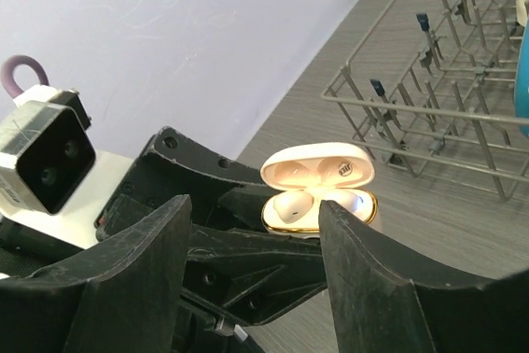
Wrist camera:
the earbud @ x=292, y=204 how wide
0.016 m

What is the depth value of the charging case @ x=317, y=169?
(A) 0.106 m (B) 0.163 m (C) 0.069 m (D) 0.044 m
B

